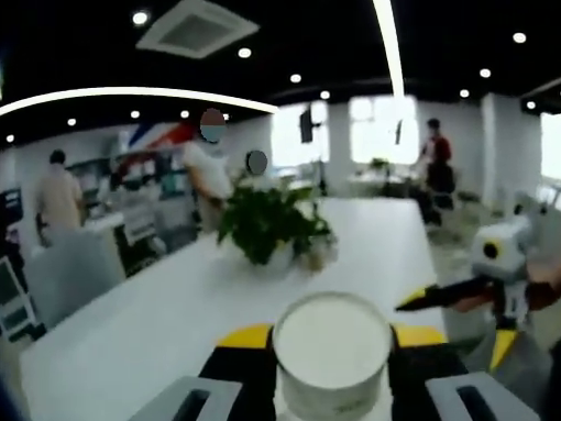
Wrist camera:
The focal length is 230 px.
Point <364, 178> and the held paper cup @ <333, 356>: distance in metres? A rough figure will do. 3.5m
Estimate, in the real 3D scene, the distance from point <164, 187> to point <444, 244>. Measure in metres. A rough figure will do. 4.9m
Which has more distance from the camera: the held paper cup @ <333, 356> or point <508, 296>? Point <508, 296>
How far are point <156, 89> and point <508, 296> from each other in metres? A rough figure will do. 4.1m
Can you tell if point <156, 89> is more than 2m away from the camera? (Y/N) Y
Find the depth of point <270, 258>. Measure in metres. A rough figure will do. 0.8m
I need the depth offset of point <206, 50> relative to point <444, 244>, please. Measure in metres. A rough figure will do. -0.3m
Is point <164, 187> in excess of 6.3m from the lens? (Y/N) N
